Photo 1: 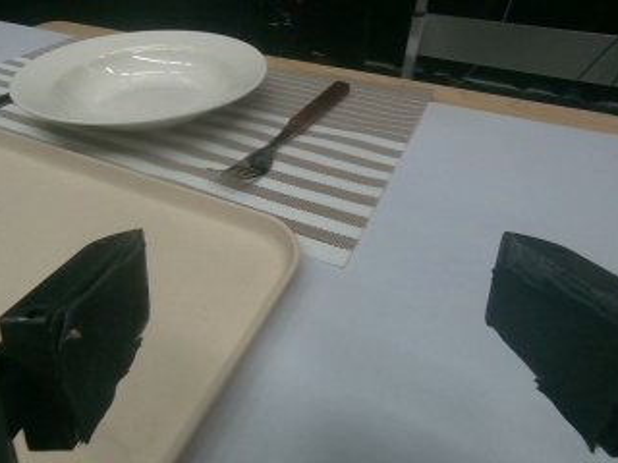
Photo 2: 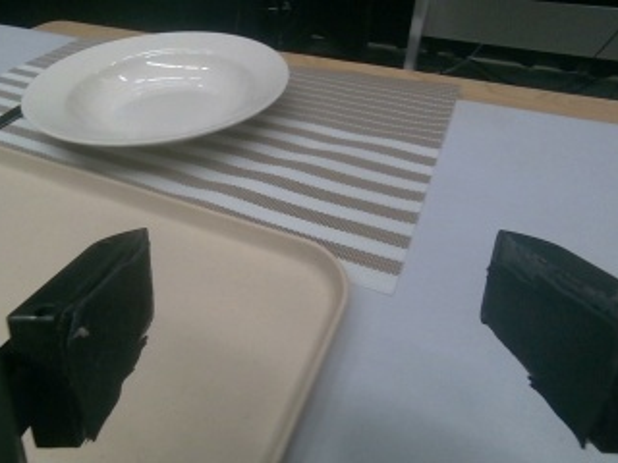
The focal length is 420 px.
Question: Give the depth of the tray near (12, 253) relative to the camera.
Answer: 23.2 cm

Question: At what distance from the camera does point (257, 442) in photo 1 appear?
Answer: 16.0 cm

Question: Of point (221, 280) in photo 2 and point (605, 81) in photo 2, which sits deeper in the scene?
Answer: point (605, 81) in photo 2

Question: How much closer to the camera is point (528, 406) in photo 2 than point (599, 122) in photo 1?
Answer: 24.8 cm

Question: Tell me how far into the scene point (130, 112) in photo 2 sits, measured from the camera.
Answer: 34.6 cm

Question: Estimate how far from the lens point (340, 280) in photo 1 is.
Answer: 22.6 cm

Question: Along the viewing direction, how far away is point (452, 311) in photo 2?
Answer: 21.8 cm

